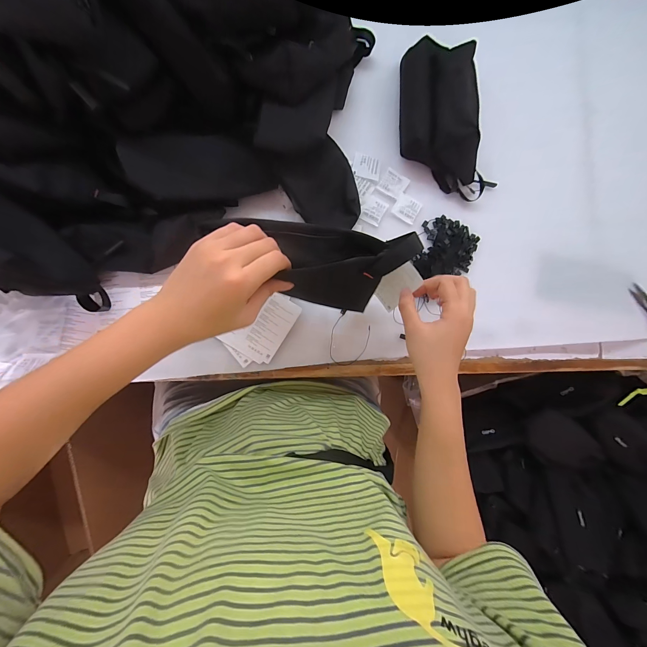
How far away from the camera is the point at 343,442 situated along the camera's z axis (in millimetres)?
376

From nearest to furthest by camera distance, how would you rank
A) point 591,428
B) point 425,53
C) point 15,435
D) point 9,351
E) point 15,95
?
point 15,435 < point 15,95 < point 9,351 < point 425,53 < point 591,428

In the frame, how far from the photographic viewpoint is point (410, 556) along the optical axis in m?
0.220

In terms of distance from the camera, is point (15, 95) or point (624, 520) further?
point (624, 520)

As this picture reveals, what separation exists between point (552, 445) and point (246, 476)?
689 mm

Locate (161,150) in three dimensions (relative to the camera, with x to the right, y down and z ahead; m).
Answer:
(-0.201, -0.214, 0.352)

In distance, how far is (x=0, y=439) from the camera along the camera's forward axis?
20.9cm

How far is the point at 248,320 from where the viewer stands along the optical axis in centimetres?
26.4

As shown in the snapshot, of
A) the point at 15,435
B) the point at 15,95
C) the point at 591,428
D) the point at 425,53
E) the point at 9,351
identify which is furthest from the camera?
the point at 591,428

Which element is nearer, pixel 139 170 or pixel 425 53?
pixel 139 170

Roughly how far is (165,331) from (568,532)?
889 millimetres

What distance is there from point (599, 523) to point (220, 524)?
823 mm

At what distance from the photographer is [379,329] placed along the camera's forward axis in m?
0.426

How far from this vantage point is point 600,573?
0.626m

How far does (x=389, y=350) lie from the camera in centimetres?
43.1

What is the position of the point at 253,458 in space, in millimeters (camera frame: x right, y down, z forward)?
(-76, 147, 315)

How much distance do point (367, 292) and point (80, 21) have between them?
342 mm

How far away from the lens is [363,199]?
1.417 ft

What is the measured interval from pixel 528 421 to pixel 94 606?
0.735 metres

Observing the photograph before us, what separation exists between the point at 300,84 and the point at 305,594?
486 mm

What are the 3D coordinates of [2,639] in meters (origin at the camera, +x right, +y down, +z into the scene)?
(-0.180, 0.177, 0.160)

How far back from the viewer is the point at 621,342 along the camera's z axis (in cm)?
48.2

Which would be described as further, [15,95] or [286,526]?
[15,95]
